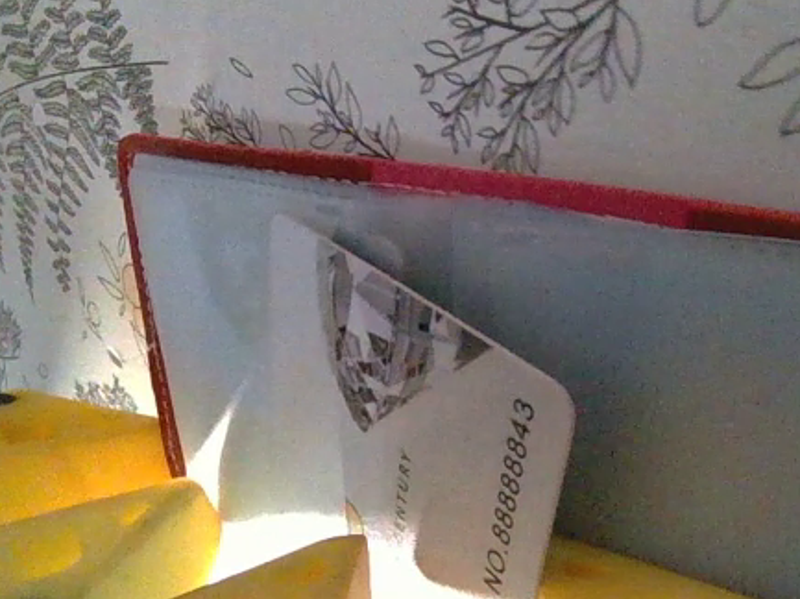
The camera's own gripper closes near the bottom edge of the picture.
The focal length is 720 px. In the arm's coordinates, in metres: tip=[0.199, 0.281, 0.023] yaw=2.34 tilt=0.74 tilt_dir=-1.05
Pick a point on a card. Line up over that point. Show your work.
Card: at (424, 439)
Going straight down, the gripper lands at: (441, 570)
Error right in the picture ~ -0.001 m
Error up in the picture ~ 0.019 m
Picture right, in the arm's axes = (cos(yaw), sin(yaw)) = (cos(2.34), sin(2.34)) = (-0.696, 0.718)
Picture up, in the arm's axes = (-sin(yaw), cos(yaw)) = (-0.718, -0.696)
Move = error right * picture right + error up * picture up = -0.001 * (-0.696, 0.718) + 0.019 * (-0.718, -0.696) = (-0.013, -0.014) m
Goal = tip + move = (0.199, 0.281) + (-0.013, -0.014) = (0.186, 0.267) m
Distance to move = sqrt((-0.013)**2 + (-0.014)**2) = 0.019 m
Lined up to begin with (within 0.02 m)? 0.019 < 0.02, so yes
